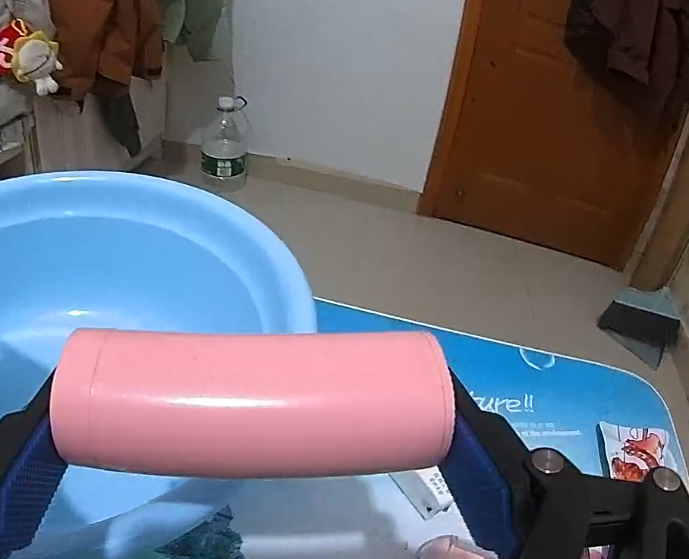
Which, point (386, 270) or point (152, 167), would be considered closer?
point (386, 270)

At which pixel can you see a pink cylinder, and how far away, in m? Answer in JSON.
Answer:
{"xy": [251, 411], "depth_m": 0.089}

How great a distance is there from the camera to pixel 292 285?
0.705 ft

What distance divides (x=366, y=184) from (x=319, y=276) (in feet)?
1.619

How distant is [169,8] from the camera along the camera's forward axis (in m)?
0.969

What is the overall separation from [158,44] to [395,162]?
89.0 cm

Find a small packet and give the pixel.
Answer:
(638, 453)

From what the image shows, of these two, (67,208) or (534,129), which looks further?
(534,129)

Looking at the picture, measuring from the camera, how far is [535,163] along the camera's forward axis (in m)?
1.466

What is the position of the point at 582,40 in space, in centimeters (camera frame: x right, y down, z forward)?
(76.6, -68.4, 114.8)

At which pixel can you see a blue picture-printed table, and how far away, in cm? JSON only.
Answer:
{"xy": [555, 400], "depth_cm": 32.0}

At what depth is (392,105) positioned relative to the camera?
1.454 meters

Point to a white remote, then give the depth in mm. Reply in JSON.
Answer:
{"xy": [426, 491], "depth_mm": 226}

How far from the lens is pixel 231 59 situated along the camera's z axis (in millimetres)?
1421

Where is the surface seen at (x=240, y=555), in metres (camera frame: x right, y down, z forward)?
(-0.043, 0.134, 0.192)

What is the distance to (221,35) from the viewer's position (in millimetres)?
1207

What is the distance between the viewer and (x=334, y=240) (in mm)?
1437

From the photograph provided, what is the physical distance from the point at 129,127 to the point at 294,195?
61.6 centimetres

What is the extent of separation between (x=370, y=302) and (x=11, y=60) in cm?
103.3

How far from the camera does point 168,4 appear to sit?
0.951 m

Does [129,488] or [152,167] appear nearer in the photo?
[129,488]
